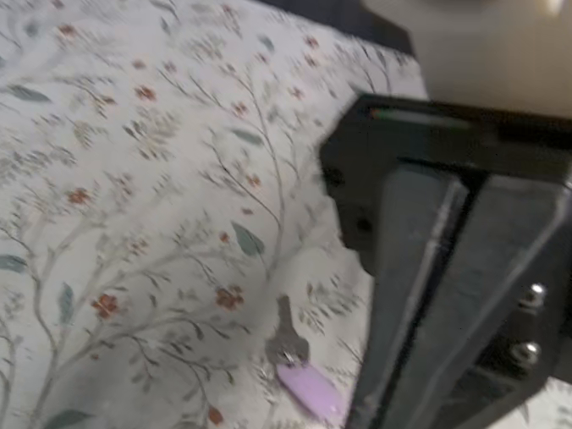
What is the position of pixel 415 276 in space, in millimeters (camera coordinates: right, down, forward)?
(31, 14, 136)

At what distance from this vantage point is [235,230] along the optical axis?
1.328 ft

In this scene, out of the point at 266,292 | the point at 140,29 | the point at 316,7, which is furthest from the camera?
the point at 316,7

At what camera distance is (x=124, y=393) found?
0.30m

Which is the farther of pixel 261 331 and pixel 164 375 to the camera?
pixel 261 331

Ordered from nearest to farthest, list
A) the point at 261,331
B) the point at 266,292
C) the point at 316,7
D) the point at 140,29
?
1. the point at 261,331
2. the point at 266,292
3. the point at 140,29
4. the point at 316,7

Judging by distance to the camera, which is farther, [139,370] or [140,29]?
[140,29]

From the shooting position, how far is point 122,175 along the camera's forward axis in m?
0.42

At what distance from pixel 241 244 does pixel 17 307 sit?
0.14m

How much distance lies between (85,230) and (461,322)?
0.30 metres

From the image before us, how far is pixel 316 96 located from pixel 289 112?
0.131ft

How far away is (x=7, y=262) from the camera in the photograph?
34.7 cm

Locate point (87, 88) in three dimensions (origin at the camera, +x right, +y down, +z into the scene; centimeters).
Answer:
(-16.2, -9.3, 48.2)

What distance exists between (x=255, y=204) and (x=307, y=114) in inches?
4.95

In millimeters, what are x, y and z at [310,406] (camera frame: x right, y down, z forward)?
(14, 103, 314)

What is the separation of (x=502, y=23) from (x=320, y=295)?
27.9 cm

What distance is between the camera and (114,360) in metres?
0.32

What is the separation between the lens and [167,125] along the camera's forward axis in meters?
0.47

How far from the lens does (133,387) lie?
1.004ft

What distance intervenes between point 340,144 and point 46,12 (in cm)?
46.9

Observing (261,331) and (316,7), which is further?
(316,7)

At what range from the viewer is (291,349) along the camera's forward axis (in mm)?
340

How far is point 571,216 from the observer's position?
136 millimetres
